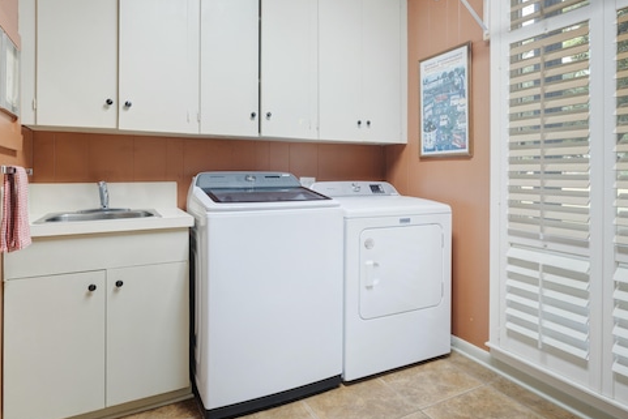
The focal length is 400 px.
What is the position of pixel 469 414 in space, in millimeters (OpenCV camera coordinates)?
(734, 956, 1902)

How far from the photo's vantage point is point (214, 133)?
7.38 ft

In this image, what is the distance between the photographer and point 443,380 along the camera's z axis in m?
2.21

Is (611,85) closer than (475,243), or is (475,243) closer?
(611,85)

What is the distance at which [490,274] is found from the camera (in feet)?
7.36

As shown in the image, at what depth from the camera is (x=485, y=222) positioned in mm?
2262

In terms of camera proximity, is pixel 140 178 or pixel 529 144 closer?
pixel 529 144

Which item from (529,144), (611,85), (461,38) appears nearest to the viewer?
(611,85)

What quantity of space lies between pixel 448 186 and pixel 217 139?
1.51 meters

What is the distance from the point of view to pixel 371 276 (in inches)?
86.3

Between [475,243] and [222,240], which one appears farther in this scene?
[475,243]

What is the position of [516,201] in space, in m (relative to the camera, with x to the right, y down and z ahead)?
(1.06, -0.04, 2.03)

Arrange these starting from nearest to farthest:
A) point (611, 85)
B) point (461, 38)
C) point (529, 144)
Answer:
point (611, 85)
point (529, 144)
point (461, 38)

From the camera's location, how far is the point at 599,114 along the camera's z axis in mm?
1619

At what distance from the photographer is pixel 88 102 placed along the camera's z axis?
1992 millimetres

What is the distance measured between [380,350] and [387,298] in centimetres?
29

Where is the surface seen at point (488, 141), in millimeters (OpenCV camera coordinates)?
(997, -388, 2195)

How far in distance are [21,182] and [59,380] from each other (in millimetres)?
879

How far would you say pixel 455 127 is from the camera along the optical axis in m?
2.41

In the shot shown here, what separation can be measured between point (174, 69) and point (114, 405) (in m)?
1.64

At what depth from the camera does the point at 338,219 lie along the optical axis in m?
2.13

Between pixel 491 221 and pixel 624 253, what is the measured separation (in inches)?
26.9

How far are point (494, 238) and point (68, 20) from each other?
7.91 ft
